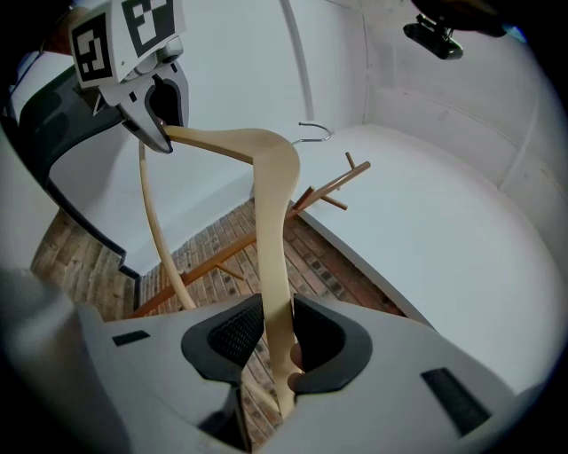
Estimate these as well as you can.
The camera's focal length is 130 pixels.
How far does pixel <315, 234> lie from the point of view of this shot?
689 millimetres

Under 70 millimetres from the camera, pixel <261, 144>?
no

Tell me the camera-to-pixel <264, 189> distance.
113 millimetres

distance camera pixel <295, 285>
552 millimetres

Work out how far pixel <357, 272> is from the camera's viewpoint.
519 millimetres

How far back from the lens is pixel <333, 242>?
554 millimetres

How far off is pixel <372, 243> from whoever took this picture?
441 millimetres

